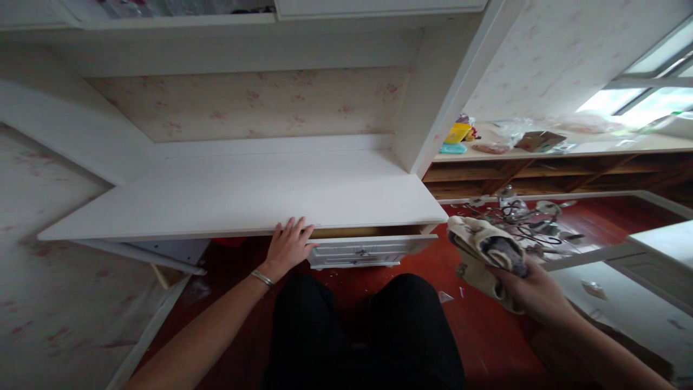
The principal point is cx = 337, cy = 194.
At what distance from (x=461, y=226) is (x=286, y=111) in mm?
818

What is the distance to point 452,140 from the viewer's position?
1.087 metres

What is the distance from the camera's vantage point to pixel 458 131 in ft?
3.384

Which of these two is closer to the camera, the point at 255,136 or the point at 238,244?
the point at 255,136

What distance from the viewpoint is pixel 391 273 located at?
113.3 cm

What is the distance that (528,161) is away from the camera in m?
1.229

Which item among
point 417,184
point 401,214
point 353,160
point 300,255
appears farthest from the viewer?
point 353,160

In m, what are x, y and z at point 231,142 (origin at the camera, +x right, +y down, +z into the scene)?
(-0.530, -0.343, 0.838)

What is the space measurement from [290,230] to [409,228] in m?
0.388

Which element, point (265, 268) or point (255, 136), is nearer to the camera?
point (265, 268)

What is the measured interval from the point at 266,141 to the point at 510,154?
1.558 meters

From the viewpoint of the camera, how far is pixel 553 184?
155.1 cm

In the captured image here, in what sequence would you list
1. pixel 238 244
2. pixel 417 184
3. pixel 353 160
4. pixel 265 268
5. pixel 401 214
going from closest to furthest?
pixel 265 268 → pixel 401 214 → pixel 417 184 → pixel 353 160 → pixel 238 244

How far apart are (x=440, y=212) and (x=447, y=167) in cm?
87.3

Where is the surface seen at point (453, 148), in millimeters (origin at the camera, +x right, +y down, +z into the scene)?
(747, -382, 1074)

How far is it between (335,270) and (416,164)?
3.257 feet

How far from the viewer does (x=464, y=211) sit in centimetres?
146.4

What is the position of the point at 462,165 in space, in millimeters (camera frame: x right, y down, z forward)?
(895, -269, 1198)

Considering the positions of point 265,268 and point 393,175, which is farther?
point 393,175

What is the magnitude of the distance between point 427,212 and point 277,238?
46.3 cm

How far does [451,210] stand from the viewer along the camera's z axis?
152.8cm

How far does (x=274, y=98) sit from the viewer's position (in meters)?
0.670

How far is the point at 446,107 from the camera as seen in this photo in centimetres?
45.5
